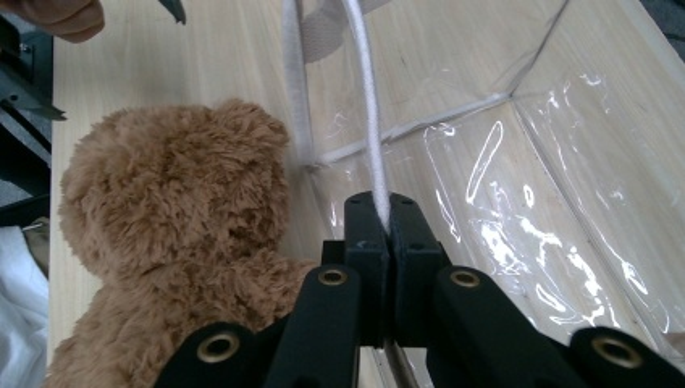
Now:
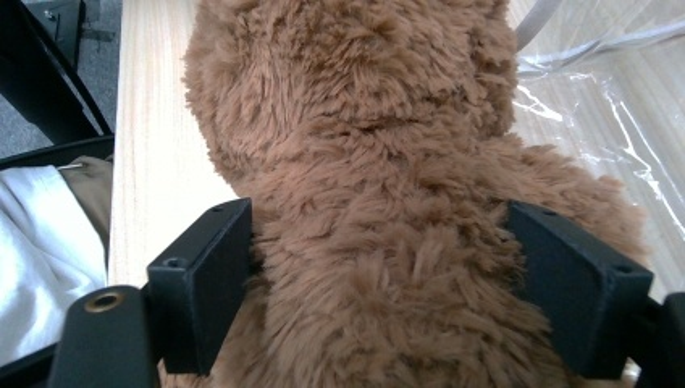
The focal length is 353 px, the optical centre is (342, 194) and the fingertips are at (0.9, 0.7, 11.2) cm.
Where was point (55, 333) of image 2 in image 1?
[26, 365]
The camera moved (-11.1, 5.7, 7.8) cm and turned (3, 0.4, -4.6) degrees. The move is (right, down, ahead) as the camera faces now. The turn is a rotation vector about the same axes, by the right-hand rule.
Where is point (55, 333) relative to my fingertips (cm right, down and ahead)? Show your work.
In image 1: (26, 365)
Lens distortion: small
Corrected for the turn = (26, 365) rotated by (-3, -0.4, 4.6) degrees = (-1, 362)
Shift in x = -1 − 55 = -56 px
Pixels from centre = -1 − 342 = -343 px
Depth = (focal length × move right − pixels from centre × move ahead) / shift = (353 × (-11.1) − (-343) × 7.8) / (-56) = (-3918.3 − (-2675.4)) / (-56) = -1242.9 / (-56) = 22.2 cm
Right of the camera ≈ -18.3 cm
Down from the camera ≈ 8.9 cm
Offset = (right, down, depth) − fingertips = (-18.3, 8.9, 22.2) − (0.9, 0.7, 11.2) = (-19.2, 8.2, 11.0) cm
Is that point where the fingertips would close? no
